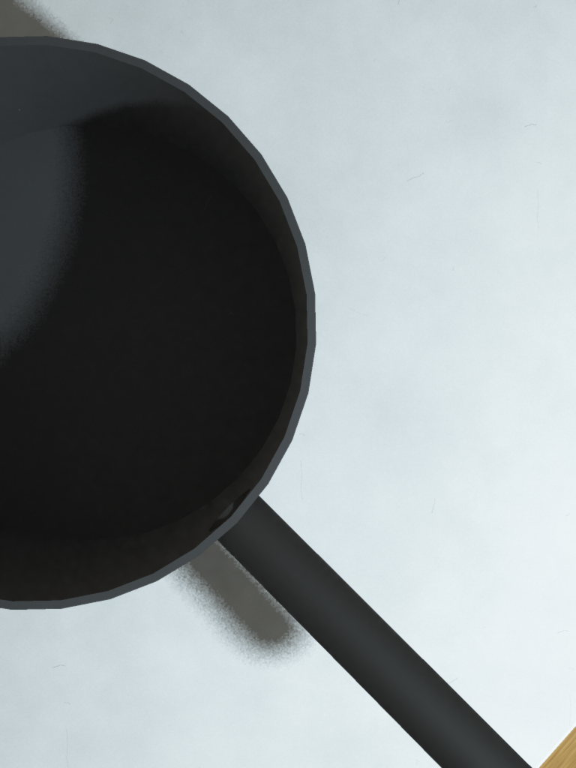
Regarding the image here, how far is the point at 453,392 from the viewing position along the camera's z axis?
0.487 metres

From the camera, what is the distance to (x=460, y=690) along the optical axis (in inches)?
19.26

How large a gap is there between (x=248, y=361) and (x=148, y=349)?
0.150 feet

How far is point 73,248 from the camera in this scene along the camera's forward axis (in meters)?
0.481

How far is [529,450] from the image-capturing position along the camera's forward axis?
487mm

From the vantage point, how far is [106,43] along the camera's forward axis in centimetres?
48.4

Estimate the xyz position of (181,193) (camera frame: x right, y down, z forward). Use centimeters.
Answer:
(-4.8, -8.6, 48.1)

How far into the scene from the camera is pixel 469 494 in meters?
0.488

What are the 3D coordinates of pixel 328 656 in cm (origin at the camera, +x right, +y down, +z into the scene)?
(1.8, 12.5, 48.9)

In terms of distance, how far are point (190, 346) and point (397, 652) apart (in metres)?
0.180

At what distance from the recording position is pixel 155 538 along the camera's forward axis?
0.456m

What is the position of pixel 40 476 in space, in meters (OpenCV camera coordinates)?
(-0.112, 0.042, 0.483)

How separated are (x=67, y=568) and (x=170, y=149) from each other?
7.51 inches

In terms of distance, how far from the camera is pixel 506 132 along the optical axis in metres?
0.484

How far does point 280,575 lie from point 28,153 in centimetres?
23.3

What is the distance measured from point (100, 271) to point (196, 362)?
0.060 meters

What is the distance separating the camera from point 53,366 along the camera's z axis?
482 mm

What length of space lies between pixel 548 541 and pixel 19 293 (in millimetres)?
266
